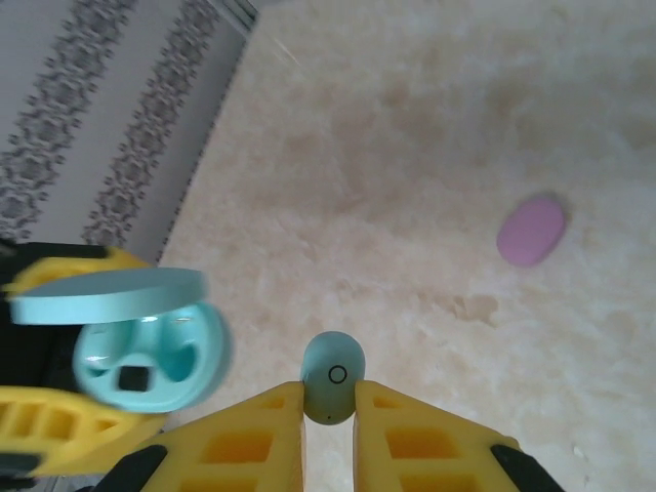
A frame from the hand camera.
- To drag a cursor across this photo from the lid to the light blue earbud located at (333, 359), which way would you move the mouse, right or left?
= right
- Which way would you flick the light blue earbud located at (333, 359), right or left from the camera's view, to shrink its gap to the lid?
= left
